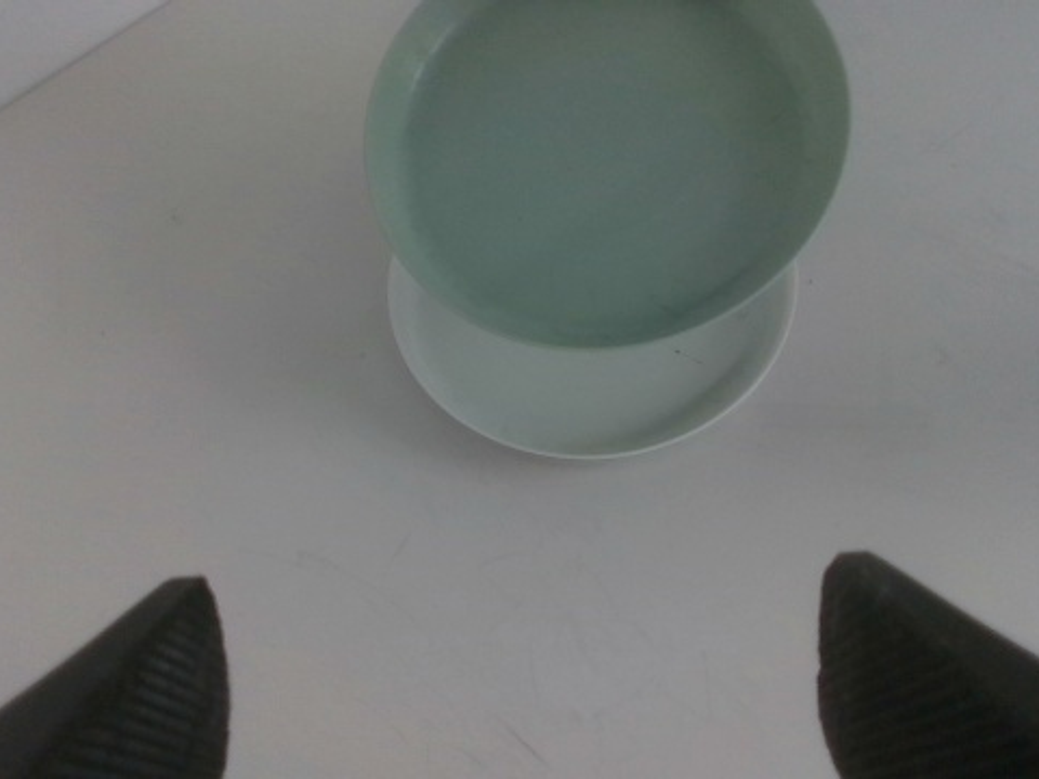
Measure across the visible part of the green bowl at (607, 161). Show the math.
True size ≈ 18.9 cm
Edge pixels: (369, 174), (838, 174)
Size in the image = 838 − 369 = 469 px
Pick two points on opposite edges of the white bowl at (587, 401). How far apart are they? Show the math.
True size ≈ 16.5 cm
Edge pixels: (404, 360), (770, 364)
Size in the image = √((770 − 404)² + (364 − 360)²) = 366 px
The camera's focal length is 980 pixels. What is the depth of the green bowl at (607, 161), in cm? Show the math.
Distance from the camera = focal length × true size ÷ size in the image = 980 × 18.9 ÷ 469 = 39.5 cm
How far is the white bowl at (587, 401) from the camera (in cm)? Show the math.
Distance from the camera = focal length × true size ÷ size in the image = 980 × 16.5 ÷ 366 = 44.2 cm
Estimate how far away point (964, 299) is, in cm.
45.5
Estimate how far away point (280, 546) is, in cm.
43.3
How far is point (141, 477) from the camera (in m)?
0.46
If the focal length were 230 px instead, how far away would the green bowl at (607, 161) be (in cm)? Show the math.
Distance from the camera = focal length × true size ÷ size in the image = 230 × 18.9 ÷ 469 = 9.3 cm
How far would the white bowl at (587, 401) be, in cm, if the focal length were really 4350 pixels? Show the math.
Distance from the camera = focal length × true size ÷ size in the image = 4350 × 16.5 ÷ 366 = 196.1 cm
